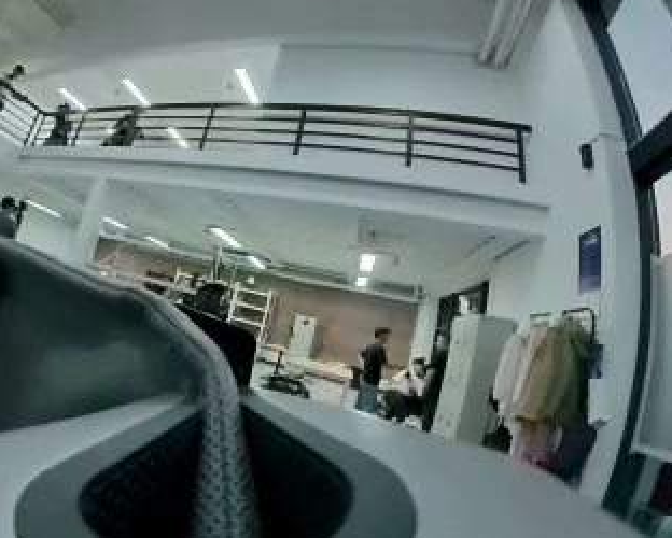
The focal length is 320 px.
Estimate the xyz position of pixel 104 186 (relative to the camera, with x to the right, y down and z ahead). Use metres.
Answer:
(-2.986, -1.068, 3.412)

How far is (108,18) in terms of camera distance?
12.829 feet

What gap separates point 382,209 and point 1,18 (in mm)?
8511

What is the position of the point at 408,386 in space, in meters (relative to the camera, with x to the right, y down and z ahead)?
(1.097, 1.711, 4.868)

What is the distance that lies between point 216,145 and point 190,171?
0.614 metres

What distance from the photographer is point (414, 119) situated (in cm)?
351.6

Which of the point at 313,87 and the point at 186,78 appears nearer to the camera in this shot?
the point at 313,87

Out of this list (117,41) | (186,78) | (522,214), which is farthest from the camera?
(186,78)

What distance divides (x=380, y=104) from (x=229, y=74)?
11.105 feet

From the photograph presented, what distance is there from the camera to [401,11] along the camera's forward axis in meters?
3.608

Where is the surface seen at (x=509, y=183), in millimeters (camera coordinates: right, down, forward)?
(1682, -758, 3049)

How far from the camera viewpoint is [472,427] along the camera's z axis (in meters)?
3.205

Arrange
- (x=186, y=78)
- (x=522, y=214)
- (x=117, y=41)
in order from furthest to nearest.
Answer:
(x=186, y=78)
(x=117, y=41)
(x=522, y=214)

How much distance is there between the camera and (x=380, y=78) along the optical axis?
3.653m

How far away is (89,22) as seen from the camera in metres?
3.926

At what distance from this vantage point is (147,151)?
3.315 metres

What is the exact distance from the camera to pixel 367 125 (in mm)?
3541

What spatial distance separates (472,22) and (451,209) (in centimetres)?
263.0

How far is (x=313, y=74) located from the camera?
147.59 inches

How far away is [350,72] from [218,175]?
2119mm

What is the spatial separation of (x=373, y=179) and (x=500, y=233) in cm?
136.3

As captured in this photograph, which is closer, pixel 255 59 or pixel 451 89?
pixel 451 89

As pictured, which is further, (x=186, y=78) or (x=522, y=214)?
(x=186, y=78)
